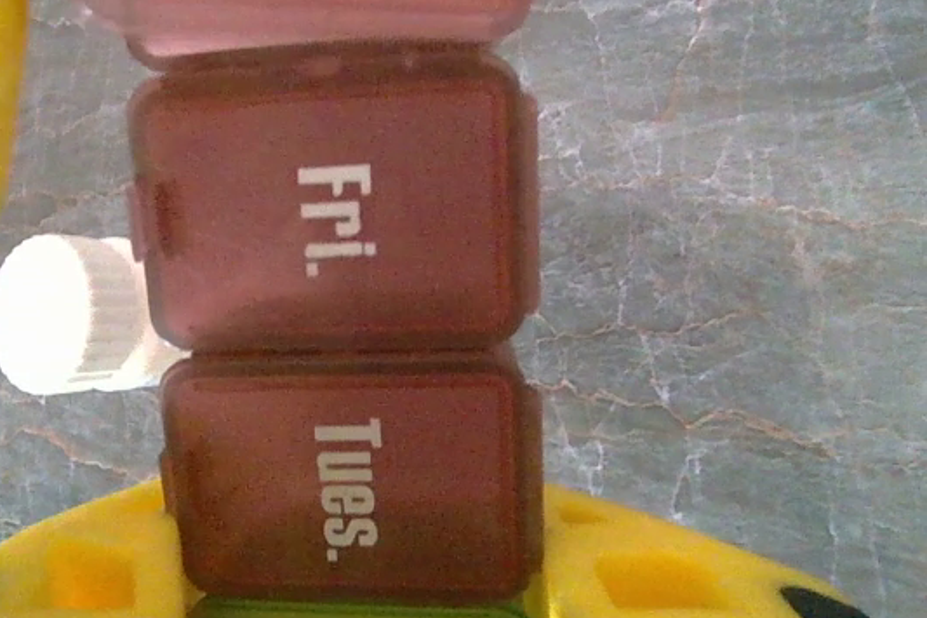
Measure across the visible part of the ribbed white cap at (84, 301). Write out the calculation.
True span ≈ 4.0 cm
Opposite edges: (81, 236), (90, 389)
Apparent span = √((90 − 81)² + (389 − 236)²) = 153 px
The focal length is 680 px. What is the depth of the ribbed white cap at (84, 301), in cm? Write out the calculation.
Distance = focal length × true span / apparent span = 680 × 4.0 / 153 = 17.8 cm
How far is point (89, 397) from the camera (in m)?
0.280
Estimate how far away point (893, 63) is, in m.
0.161
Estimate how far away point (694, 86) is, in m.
0.181
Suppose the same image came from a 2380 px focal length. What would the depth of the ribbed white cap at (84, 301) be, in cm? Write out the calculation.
Distance = focal length × true span / apparent span = 2380 × 4.0 / 153 = 62.2 cm
